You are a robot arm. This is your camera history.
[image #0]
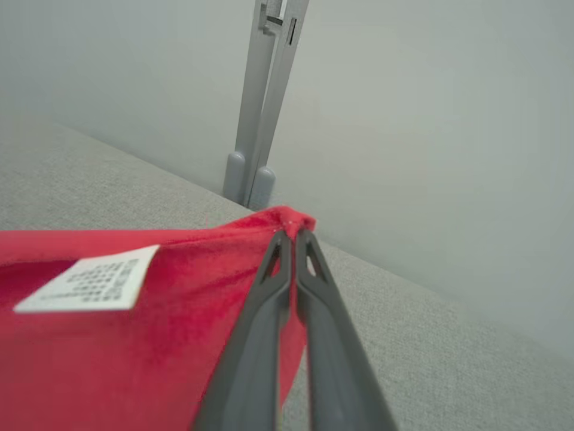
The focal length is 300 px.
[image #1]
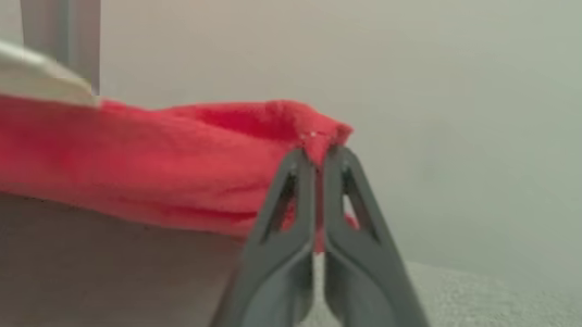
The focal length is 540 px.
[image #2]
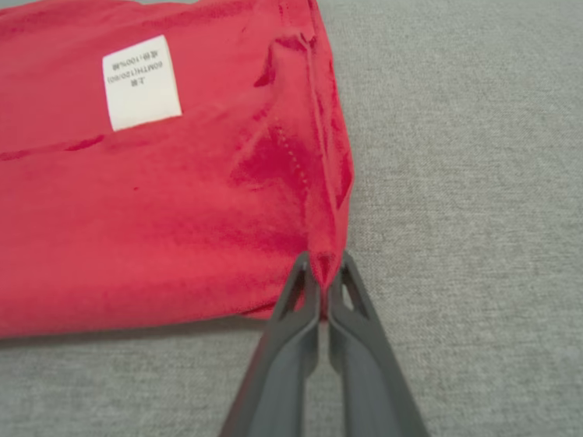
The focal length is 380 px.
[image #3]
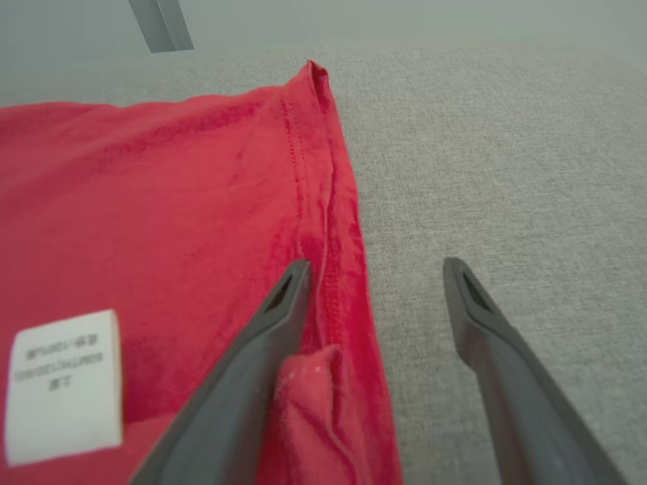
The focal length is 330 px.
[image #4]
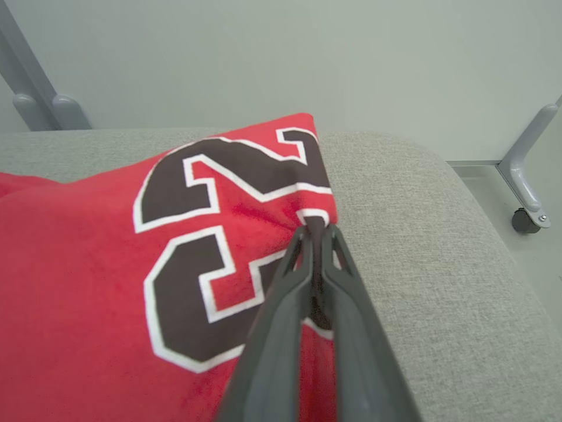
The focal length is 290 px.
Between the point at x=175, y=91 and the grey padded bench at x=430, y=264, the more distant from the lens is the point at x=175, y=91.
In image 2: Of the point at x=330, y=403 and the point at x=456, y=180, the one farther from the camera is the point at x=456, y=180.
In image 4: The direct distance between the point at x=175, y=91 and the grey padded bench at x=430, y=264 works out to 48.6 centimetres.
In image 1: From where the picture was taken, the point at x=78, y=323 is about 20.1 centimetres away.
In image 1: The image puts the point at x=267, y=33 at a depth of 47.1 centimetres.
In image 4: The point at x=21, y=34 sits 42.1 centimetres from the camera.
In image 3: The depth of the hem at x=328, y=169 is 14.8 centimetres.
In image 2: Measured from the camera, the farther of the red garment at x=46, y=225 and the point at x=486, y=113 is the point at x=486, y=113.
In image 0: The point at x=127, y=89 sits 61.1 centimetres from the camera.
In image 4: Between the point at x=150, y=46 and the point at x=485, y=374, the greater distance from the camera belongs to the point at x=150, y=46.
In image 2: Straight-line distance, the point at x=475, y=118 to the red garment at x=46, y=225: 17.9 centimetres.
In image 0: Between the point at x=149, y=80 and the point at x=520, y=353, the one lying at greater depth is the point at x=149, y=80.
